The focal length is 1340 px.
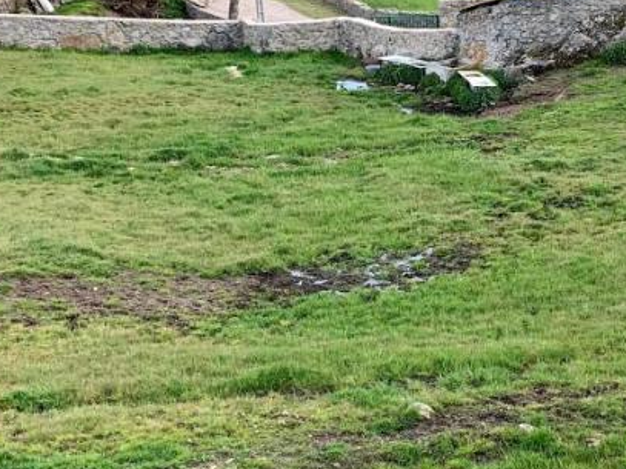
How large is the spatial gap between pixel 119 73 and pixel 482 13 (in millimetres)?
8300

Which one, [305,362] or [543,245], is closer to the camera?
[305,362]

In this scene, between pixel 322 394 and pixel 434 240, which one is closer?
pixel 322 394

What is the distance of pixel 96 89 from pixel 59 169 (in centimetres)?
646

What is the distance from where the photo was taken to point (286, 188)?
2048 centimetres

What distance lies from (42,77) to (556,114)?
38.8 feet

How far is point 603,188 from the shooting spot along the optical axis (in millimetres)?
18810

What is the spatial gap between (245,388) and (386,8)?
1366 inches

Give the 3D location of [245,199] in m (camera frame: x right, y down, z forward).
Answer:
(-0.98, -0.54, 20.09)

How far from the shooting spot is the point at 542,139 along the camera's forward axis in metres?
22.6

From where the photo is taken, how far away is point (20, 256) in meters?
17.3

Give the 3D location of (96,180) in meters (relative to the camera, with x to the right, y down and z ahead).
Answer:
(-3.42, -0.88, 21.87)

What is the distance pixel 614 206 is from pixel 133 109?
12.0 metres

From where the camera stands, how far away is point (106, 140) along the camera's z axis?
80.4ft

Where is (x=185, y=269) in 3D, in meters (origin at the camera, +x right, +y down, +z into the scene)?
(-1.53, 0.41, 16.70)

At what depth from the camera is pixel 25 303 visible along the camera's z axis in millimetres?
15490

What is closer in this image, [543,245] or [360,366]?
[360,366]

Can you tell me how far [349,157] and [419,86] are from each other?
6.44 m

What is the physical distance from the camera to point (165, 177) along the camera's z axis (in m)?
21.8

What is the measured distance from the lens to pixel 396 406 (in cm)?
1062

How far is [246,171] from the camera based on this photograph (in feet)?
72.0

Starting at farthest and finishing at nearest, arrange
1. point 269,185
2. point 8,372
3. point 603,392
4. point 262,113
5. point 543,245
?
point 262,113 > point 269,185 > point 543,245 > point 8,372 > point 603,392

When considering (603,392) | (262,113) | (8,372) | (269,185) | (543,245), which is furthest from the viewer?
(262,113)
